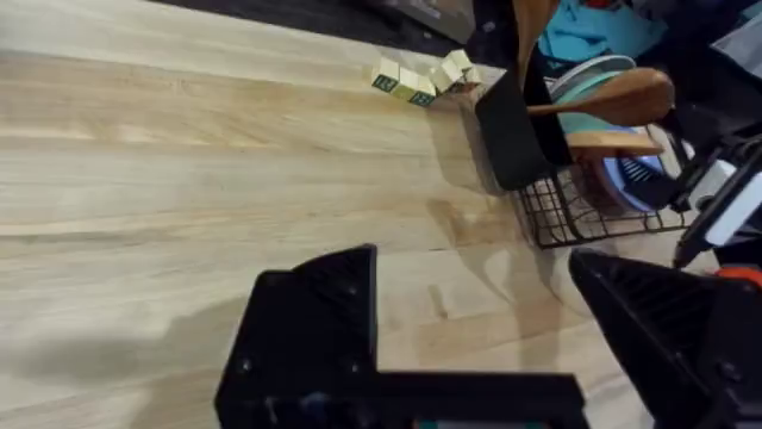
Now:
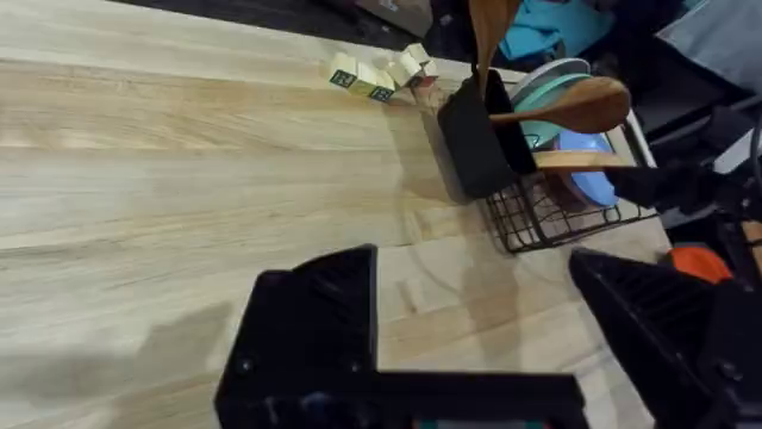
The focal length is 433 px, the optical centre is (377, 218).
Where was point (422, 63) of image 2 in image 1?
[463, 70]
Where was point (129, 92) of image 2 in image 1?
[182, 91]
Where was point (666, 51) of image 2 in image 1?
[721, 63]
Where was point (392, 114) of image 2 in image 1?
[432, 119]
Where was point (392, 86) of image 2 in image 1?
[433, 91]
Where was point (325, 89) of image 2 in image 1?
[367, 93]
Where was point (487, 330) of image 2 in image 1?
[521, 339]
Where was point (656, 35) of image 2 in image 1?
[712, 45]
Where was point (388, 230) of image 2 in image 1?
[423, 234]
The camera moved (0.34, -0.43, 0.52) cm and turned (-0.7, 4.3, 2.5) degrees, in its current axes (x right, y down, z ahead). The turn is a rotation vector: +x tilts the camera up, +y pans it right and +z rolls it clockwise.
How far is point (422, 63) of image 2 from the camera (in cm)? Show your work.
Same point in image 1: (463, 70)
Lens distortion: small
Without the rotation = (463, 70) rotated by (0.7, -4.3, -2.5) degrees = (423, 63)
Shift in x = 423 - 422 = 1 px, too small to triangulate
Depth by eye ≈ 62.9 cm
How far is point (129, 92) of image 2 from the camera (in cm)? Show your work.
Same point in image 1: (182, 91)
Lens distortion: small
Without the rotation = (182, 91) rotated by (0.7, -4.3, -2.5) degrees = (135, 90)
Shift in x = 135 - 129 = 6 px, too small to triangulate
Depth by eye ≈ 45.1 cm
